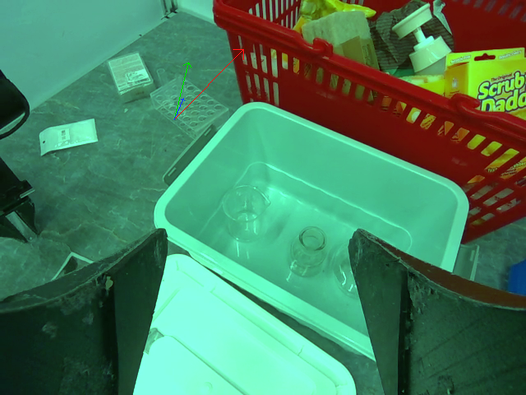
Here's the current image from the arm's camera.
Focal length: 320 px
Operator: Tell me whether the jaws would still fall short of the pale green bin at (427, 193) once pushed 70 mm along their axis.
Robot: Yes.
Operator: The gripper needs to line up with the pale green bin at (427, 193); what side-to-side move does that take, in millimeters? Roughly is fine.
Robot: 198 mm to the right, approximately.
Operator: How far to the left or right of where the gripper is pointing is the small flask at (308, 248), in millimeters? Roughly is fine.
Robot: 59 mm to the right, roughly.
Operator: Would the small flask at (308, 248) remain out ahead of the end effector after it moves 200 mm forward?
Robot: No.
